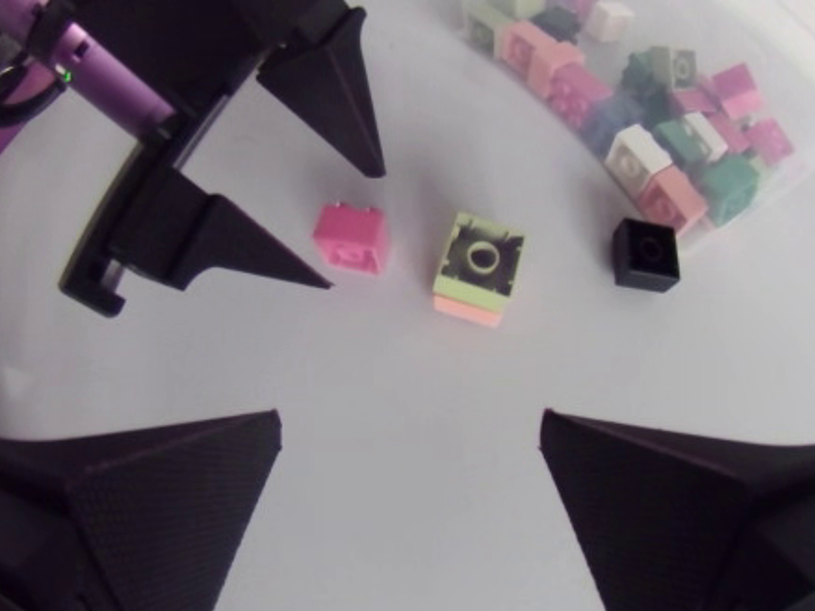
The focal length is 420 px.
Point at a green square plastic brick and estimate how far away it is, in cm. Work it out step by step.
Pixel: (483, 249)
Edges: (467, 304), (494, 223)
Span in the image = sqrt((494 - 467)**2 + (304 - 223)**2) = 85 px
Real span ~ 3.7 cm
Depth = focal length * real span / span in the image = 420 * 3.7 / 85 = 18.3 cm
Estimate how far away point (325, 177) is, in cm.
24.0
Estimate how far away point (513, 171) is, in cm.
23.6
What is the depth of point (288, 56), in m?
0.14
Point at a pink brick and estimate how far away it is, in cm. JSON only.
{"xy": [578, 90], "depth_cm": 21.5}
